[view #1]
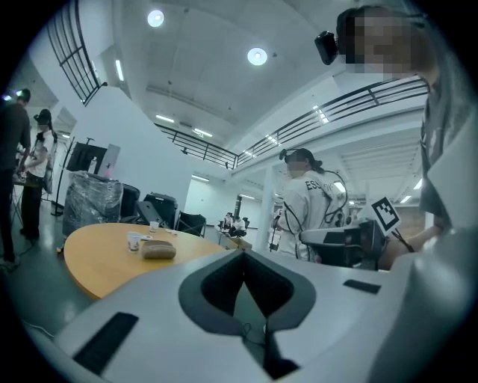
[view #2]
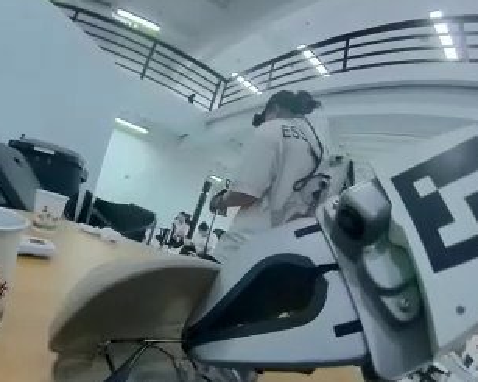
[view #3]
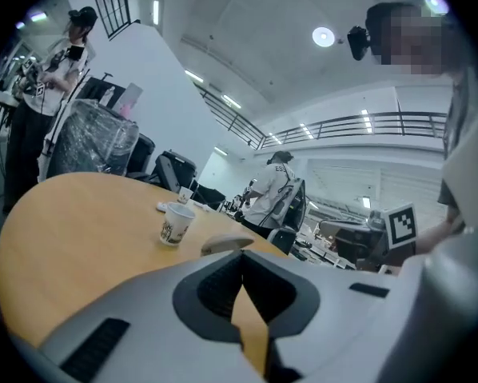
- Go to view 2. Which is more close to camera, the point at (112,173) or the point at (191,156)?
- The point at (112,173) is nearer.
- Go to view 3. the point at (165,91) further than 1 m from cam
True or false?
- true
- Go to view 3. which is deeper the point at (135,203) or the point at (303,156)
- The point at (303,156) is the more distant one.
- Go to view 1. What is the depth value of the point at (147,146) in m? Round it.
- It's about 2.1 m away.
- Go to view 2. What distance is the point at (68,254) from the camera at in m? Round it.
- 0.3 m.
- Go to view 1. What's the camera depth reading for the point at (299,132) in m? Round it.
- Looks like 3.0 m.
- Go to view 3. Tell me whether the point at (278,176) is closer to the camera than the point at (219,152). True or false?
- true
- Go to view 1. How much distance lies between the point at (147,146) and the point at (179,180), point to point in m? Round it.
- Close to 1.1 m.
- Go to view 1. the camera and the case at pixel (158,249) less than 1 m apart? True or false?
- true
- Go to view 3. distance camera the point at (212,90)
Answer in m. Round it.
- Maybe 5.3 m.
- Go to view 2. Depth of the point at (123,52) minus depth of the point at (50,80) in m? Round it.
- Approximately 2.0 m.
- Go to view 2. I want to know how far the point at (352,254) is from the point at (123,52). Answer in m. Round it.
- I get 4.8 m.
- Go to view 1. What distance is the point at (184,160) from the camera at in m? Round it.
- Looks like 2.7 m.
